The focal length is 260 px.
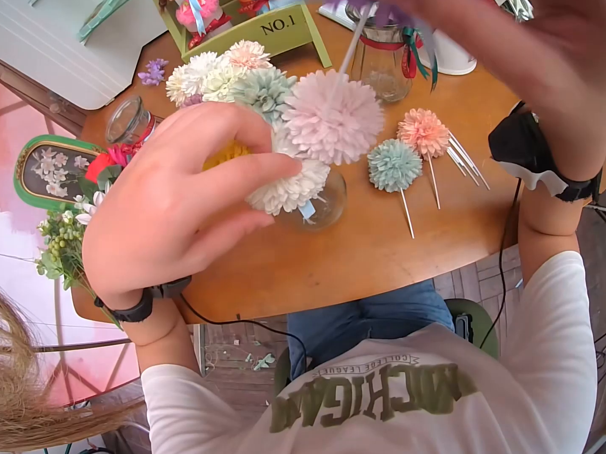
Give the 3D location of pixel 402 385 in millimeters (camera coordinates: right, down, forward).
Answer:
(104, 163, 216)

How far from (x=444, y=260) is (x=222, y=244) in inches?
10.13

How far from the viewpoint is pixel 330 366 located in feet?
0.972

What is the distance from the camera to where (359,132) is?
14.0 cm

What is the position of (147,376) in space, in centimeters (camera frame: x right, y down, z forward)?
(-17.3, 17.5, 22.1)

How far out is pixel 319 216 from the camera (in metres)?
0.319

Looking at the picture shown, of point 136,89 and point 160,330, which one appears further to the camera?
point 136,89

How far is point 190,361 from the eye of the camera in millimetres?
287

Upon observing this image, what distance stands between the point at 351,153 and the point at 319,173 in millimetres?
26

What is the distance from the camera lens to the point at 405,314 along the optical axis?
0.510 metres

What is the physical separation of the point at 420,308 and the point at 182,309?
46.4 cm

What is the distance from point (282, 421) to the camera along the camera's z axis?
220 mm

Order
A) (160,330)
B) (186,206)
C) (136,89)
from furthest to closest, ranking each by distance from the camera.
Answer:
(136,89) → (160,330) → (186,206)

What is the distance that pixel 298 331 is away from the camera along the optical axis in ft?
1.859

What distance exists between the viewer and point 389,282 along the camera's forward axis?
29.4 centimetres

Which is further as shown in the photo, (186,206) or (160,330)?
(160,330)

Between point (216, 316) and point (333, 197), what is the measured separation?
0.729 ft

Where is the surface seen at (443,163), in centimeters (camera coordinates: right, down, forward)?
(18.3, -7.9, 29.3)

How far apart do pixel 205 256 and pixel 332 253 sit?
0.195 meters

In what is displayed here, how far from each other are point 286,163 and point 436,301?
0.533 meters

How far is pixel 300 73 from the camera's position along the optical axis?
1.292ft

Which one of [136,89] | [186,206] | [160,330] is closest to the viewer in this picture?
[186,206]
